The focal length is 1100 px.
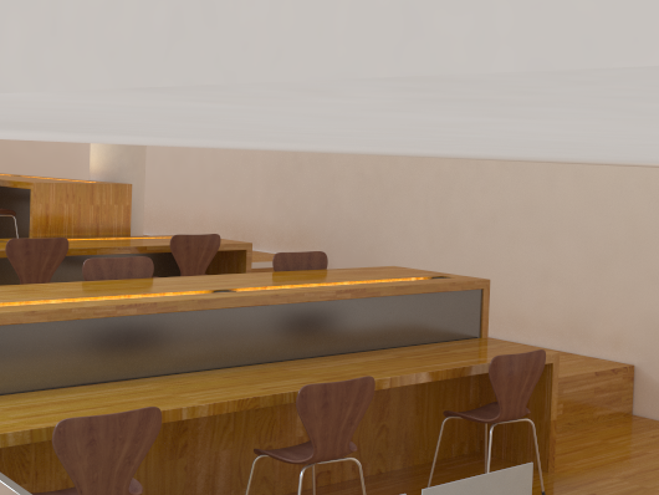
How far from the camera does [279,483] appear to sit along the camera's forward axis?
5.08 meters

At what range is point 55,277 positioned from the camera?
25.3ft

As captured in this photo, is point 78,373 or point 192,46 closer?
point 192,46

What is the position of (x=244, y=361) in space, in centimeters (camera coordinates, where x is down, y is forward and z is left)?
(50, 495, 38)

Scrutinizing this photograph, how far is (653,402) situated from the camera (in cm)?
683

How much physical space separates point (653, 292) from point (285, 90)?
6.90 metres

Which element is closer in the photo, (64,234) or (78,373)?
(78,373)

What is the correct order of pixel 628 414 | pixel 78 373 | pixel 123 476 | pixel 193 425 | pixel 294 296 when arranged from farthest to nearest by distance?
pixel 628 414
pixel 294 296
pixel 193 425
pixel 78 373
pixel 123 476

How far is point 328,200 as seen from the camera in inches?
360

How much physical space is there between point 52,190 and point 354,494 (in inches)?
142

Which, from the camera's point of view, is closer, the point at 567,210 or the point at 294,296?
the point at 294,296

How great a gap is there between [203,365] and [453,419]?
5.25 feet

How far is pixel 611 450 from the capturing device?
19.8 feet

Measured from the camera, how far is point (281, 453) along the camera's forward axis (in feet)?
14.4

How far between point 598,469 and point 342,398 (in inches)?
79.5

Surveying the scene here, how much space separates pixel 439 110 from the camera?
260 mm

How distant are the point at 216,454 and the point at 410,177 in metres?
4.00

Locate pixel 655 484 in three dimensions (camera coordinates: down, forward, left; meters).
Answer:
(1.16, 5.43, -1.60)

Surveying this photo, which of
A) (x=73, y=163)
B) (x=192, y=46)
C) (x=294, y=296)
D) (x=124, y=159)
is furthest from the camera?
(x=73, y=163)

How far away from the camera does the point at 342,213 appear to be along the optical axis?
9.03m

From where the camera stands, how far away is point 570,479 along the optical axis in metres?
5.47

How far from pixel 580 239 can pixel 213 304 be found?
3.25 metres

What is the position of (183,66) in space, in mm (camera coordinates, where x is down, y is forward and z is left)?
(-34, 206, 27)
